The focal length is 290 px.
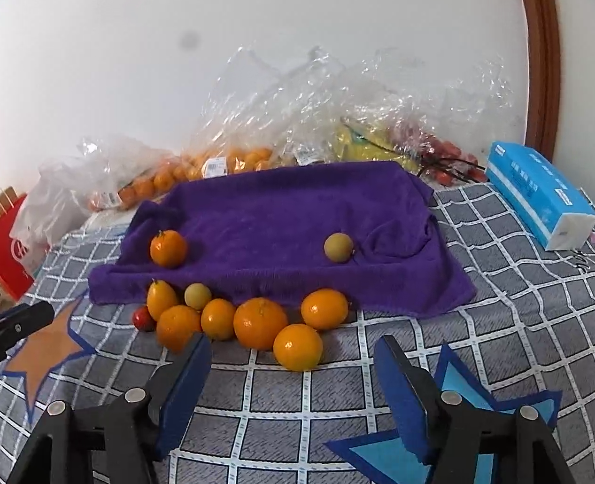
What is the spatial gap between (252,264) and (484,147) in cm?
44.3

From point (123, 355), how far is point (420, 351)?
0.838ft

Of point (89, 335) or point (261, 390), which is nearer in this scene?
point (261, 390)

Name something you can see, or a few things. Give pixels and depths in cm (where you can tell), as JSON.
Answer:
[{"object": "pale round fruit", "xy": [197, 296], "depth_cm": 23.4}, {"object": "small red fruit", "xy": [142, 318], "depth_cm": 23.8}, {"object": "blue tissue pack", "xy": [540, 200]}, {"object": "small yellow-green fruit", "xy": [338, 247], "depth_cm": 26.4}, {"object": "purple towel", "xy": [287, 226], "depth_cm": 33.6}]

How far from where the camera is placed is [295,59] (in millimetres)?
438

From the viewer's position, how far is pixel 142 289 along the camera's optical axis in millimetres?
262

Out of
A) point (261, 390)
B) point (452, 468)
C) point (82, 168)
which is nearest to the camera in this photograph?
point (452, 468)

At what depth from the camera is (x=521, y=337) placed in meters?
0.16

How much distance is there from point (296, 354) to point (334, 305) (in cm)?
4.8

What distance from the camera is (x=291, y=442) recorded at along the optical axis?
14.9cm

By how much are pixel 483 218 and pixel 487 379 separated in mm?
202

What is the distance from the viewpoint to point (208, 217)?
0.39 meters

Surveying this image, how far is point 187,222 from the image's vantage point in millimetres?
387

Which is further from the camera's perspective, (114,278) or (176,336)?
(114,278)

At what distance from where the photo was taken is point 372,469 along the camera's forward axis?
0.412ft

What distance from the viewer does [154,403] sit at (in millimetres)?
63

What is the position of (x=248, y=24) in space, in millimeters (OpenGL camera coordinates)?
(-82, 385, -399)

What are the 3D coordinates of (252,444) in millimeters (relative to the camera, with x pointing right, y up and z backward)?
(-28, -128, -149)
